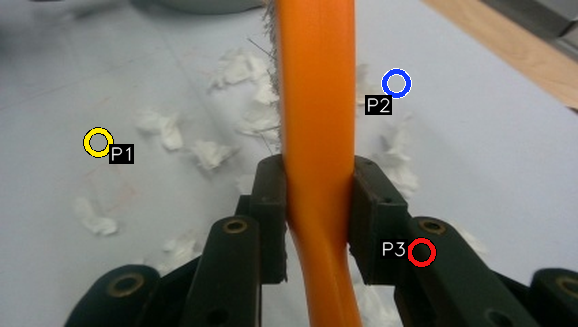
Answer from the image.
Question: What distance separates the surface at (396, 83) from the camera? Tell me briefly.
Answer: Looks like 0.299 meters.

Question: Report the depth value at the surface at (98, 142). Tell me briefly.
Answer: Maybe 0.264 meters.

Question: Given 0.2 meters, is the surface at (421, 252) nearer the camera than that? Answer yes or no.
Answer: Yes.

